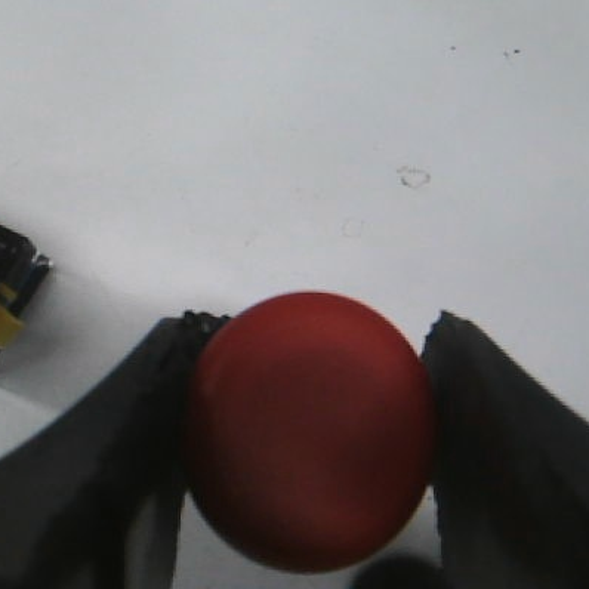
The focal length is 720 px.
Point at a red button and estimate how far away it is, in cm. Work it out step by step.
Location: (311, 419)
Edge pixels: (187, 432), (432, 432)
Size in the image = 432 - 187 = 245 px
True size ≈ 3.6 cm
Depth = focal length * true size / size in the image = 720 * 3.6 / 245 = 10.6 cm
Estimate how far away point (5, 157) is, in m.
0.180
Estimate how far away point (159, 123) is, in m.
0.191
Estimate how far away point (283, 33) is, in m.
0.206
